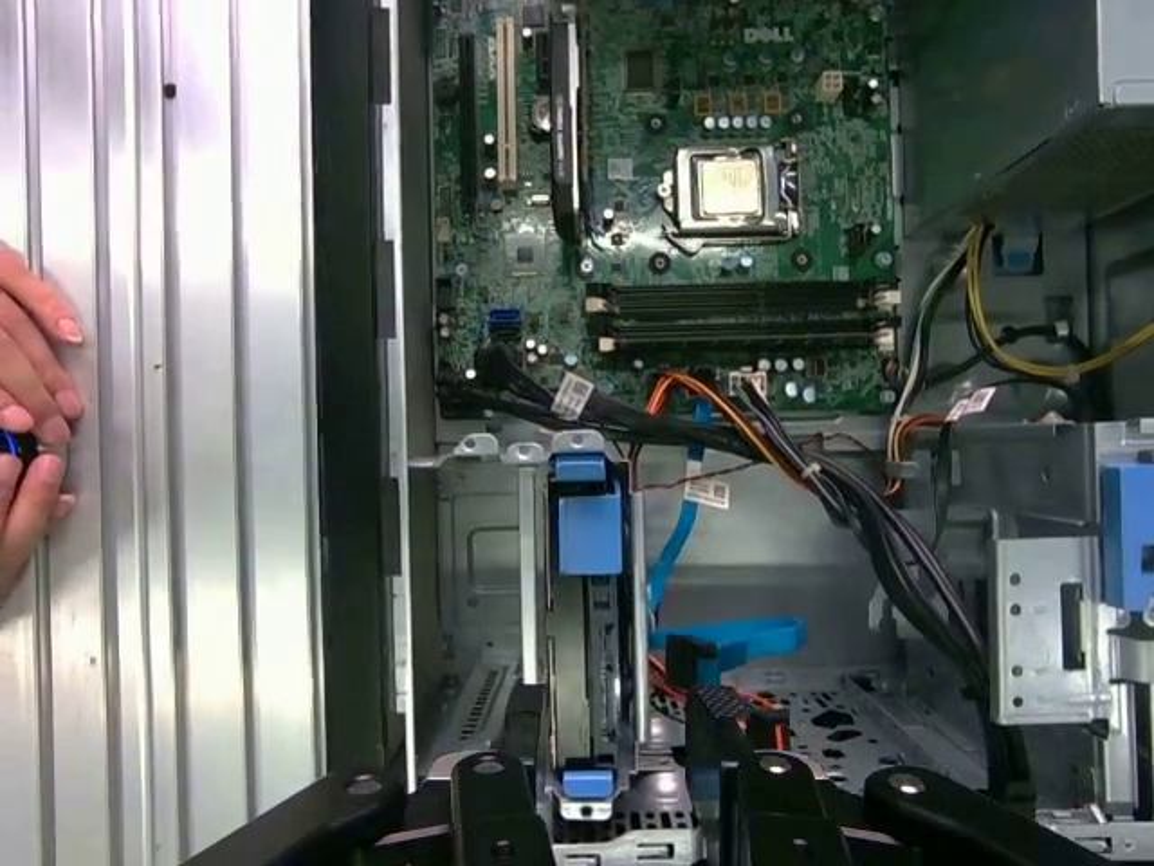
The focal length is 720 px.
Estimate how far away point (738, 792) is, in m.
0.106
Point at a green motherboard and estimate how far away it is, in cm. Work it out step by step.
Pixel: (668, 170)
Edges: (437, 206), (895, 206)
Apparent span = 895 - 437 = 458 px
Actual span ≈ 24.5 cm
Distance from the camera = focal length * actual span / apparent span = 720 * 24.5 / 458 = 38.5 cm
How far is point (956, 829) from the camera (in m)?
0.097
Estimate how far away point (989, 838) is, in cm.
9.4
